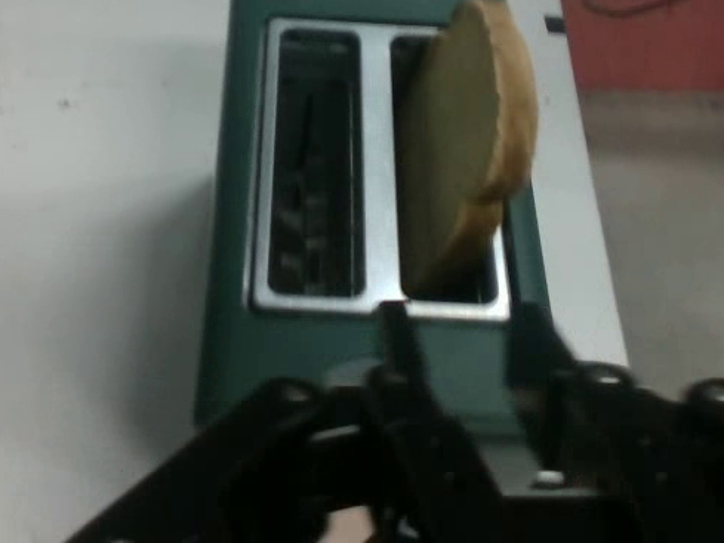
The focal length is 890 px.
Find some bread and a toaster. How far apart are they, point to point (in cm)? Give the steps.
Bread: pixel (470, 145), depth: about 32.5 cm
Toaster: pixel (227, 201), depth: about 33.5 cm
Offset in the image plane: about 9.2 cm
Depth offset = 33.5 - 32.5 = 1.0 cm
Distance = sqrt(offset in the image plane^2 + depth offset^2) = sqrt(9.2^2 + 1.0^2) = 9.3 cm
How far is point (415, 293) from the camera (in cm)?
36.5
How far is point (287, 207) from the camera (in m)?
0.439
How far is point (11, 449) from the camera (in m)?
0.430
